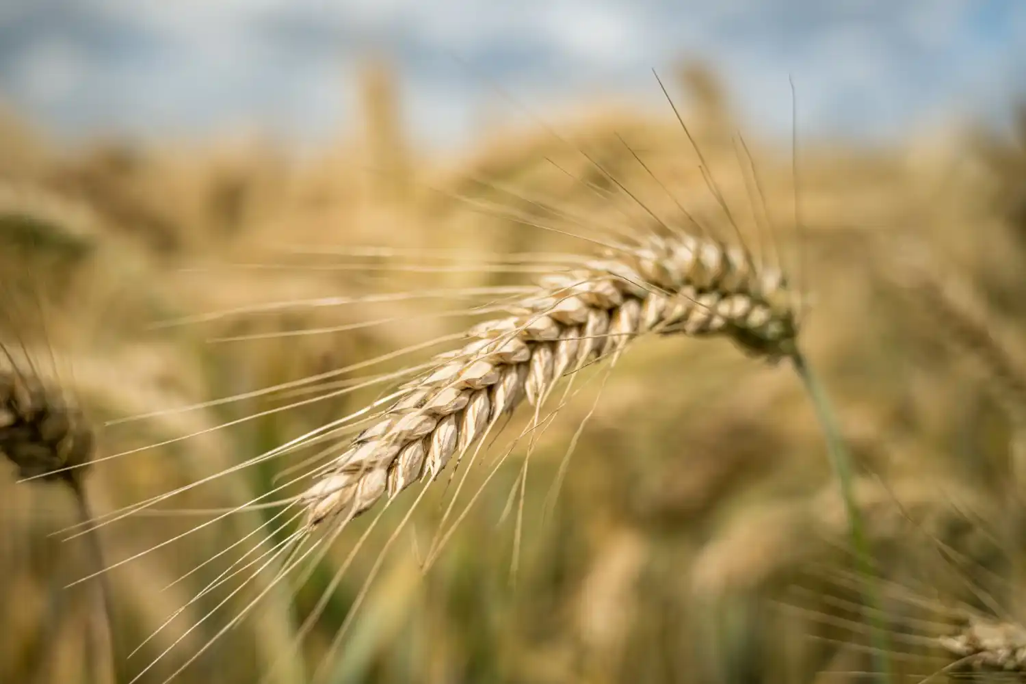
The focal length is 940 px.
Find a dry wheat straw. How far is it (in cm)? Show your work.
Pixel: (555, 351)
Opposite edges: (305, 494), (752, 260)
Apparent size = sqrt((752 - 305)^2 + (494 - 260)^2) = 505 px
True size ≈ 8.0 cm
Depth = focal length * true size / apparent size = 940 * 8.0 / 505 = 14.9 cm
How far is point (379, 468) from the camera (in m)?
0.12
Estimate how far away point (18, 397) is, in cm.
15.7
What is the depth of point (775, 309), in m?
0.18
